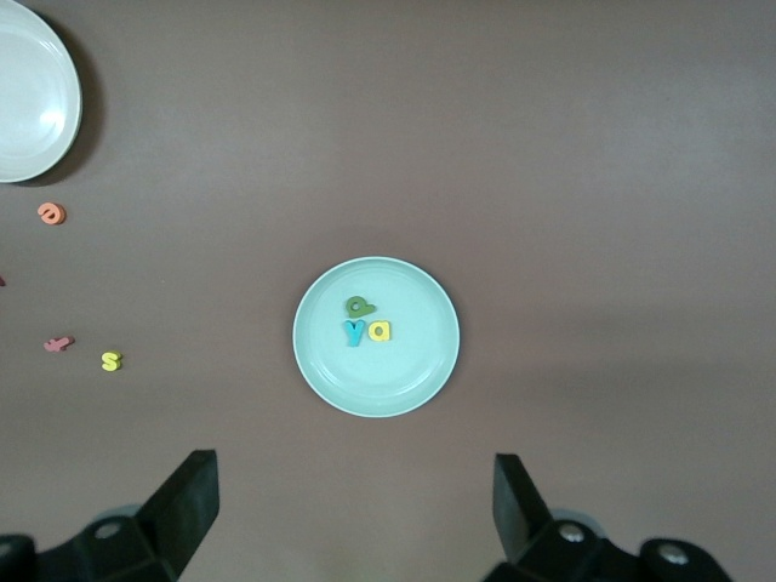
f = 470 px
* **the blue plate physical width:** 197 mm
